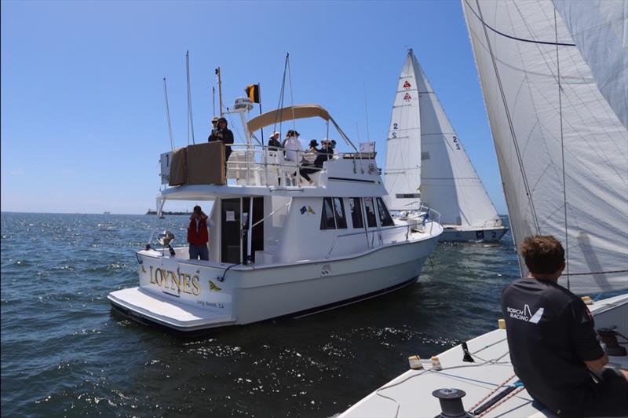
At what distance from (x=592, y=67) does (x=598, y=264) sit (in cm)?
173

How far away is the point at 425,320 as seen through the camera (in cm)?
912

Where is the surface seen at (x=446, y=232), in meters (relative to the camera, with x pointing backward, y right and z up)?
(-26.69, 8.48, -1.48)

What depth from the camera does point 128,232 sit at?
167 feet

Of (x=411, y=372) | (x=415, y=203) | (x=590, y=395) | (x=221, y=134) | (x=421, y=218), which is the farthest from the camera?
(x=415, y=203)

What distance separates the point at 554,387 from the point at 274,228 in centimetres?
737

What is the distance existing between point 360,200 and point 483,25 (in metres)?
6.76

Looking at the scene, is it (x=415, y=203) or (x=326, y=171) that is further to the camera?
(x=415, y=203)

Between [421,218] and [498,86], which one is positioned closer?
[498,86]

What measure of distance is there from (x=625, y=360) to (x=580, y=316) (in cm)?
167

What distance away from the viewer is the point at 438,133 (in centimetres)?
2683

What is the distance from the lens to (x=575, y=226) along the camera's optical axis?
12.3ft

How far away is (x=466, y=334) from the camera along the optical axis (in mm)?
8203

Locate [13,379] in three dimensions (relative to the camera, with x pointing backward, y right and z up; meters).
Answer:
(-5.79, -4.18, -2.37)

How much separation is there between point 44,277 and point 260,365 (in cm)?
1127

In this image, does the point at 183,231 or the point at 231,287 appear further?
the point at 183,231

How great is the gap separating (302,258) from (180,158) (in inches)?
128

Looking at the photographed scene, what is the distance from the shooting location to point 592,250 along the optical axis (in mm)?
3744

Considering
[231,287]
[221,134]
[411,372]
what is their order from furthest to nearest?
[221,134]
[231,287]
[411,372]

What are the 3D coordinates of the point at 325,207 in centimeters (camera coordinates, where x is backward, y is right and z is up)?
(-974, 27, 5)

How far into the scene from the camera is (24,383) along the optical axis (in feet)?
18.9

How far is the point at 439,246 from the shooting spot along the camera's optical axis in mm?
25078

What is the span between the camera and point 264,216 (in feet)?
29.9
